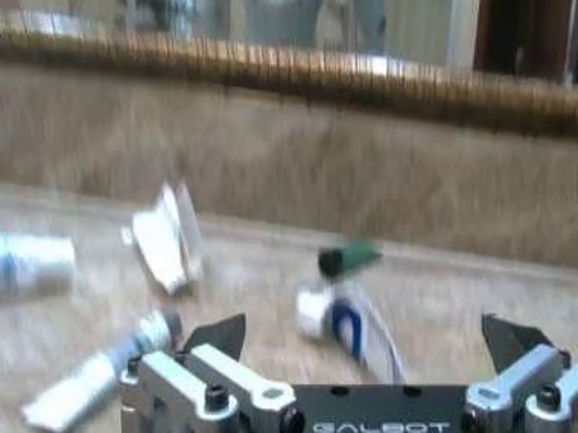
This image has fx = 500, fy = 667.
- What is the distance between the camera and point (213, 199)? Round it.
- Approximately 67 centimeters.
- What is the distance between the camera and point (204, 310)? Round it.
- Approximately 47 centimeters.
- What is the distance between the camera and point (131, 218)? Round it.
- Approximately 67 centimeters.
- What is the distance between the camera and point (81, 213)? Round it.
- Approximately 67 centimeters.
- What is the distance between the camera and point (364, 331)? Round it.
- Approximately 45 centimeters.
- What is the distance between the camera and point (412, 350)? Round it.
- Approximately 44 centimeters.
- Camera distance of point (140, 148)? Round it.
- Approximately 67 centimeters.
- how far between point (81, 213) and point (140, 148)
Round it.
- Approximately 10 centimeters.
